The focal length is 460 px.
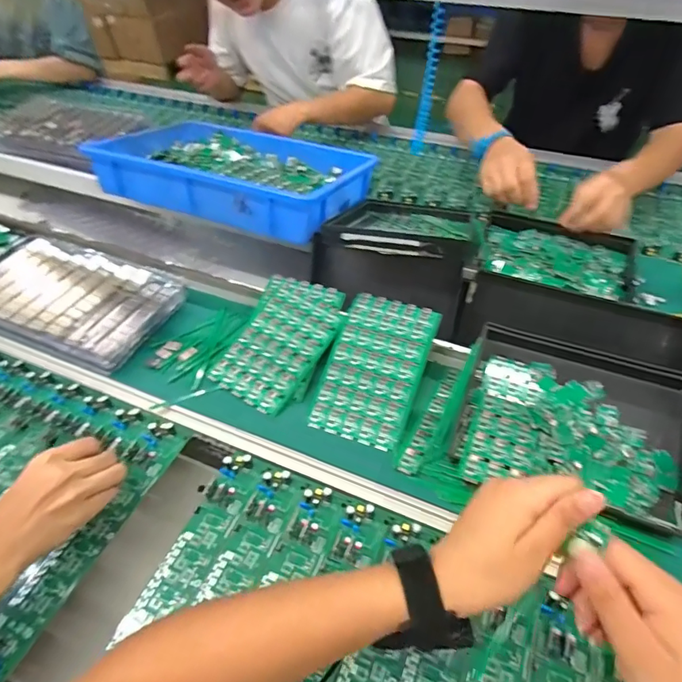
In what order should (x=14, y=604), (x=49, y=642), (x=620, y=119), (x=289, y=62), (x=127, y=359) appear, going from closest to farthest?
(x=14, y=604)
(x=49, y=642)
(x=127, y=359)
(x=620, y=119)
(x=289, y=62)

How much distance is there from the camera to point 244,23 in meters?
1.05

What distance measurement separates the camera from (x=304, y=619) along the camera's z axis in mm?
282

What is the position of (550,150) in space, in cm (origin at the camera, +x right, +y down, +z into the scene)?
(50.3, -45.7, 110.7)

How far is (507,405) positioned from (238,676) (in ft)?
1.18

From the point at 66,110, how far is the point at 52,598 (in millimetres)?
941

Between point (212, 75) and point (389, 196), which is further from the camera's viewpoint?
point (212, 75)

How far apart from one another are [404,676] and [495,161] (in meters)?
0.71

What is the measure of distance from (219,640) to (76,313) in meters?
0.49

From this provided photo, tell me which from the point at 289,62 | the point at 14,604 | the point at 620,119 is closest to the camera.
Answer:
the point at 14,604

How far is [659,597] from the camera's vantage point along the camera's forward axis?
0.816 ft

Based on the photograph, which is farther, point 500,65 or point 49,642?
point 500,65

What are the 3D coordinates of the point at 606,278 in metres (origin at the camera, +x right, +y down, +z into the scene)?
(0.394, -0.092, 0.682)

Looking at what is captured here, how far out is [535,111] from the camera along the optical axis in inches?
41.66

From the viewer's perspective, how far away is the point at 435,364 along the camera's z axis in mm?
588

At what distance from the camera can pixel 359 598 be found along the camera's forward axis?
0.29 metres

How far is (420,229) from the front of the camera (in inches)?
27.73

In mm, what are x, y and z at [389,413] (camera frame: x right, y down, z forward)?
(56, 83, 532)

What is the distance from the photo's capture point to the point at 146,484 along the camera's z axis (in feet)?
1.65

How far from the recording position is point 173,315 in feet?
2.14

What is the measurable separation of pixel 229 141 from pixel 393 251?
1.736 feet

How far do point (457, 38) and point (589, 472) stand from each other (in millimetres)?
931

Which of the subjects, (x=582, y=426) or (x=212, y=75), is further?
(x=212, y=75)
